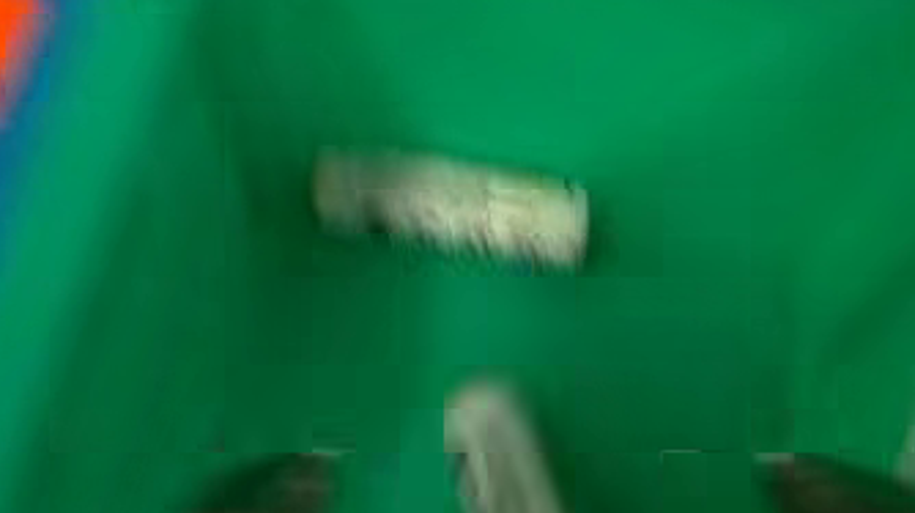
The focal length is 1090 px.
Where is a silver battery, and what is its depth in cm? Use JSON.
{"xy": [450, 204], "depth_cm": 20.5}
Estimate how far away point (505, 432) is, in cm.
19.0
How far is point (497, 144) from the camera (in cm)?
20.1
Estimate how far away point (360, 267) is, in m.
0.21
